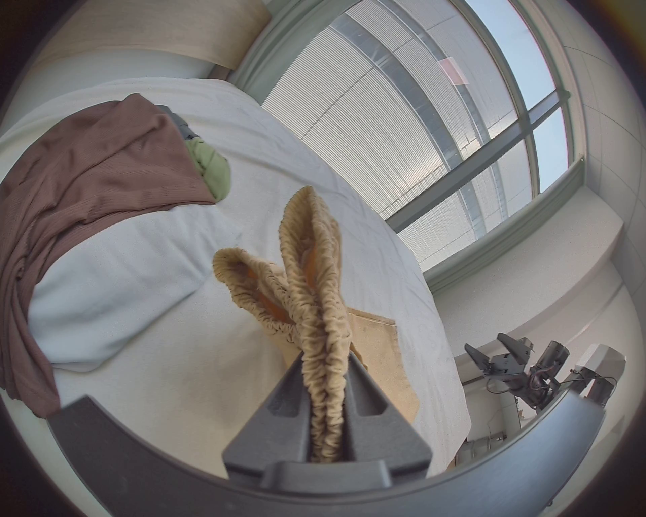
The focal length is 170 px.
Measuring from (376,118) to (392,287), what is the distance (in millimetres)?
1058

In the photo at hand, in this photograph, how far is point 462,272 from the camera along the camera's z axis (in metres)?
1.537

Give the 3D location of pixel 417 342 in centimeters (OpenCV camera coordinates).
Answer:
(32.1, 27.9, 50.8)

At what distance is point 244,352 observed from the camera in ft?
0.572

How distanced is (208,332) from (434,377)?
0.680 m

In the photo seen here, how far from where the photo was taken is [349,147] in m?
1.048

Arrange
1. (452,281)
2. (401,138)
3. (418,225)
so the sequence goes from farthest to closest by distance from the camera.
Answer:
1. (452,281)
2. (418,225)
3. (401,138)

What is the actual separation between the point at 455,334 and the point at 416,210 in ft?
4.206

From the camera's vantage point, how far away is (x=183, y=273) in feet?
0.503

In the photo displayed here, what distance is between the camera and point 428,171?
1127 millimetres

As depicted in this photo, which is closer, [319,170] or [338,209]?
[338,209]

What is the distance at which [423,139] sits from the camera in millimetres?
966

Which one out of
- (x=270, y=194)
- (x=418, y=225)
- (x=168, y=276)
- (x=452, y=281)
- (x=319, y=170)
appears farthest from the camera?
(x=452, y=281)

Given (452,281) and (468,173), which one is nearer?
(468,173)

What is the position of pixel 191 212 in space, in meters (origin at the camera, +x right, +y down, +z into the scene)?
(-0.156, -0.056, 0.174)

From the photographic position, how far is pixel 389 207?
1.364 metres

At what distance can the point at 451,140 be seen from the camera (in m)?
0.943

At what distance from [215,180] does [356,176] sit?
3.785 ft

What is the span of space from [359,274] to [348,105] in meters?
1.077

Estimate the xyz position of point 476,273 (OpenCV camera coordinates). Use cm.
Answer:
(166.4, 14.8, 148.7)

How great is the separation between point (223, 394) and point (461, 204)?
1.782 metres

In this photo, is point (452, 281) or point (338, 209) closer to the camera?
point (338, 209)

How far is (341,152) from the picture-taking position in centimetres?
107.2
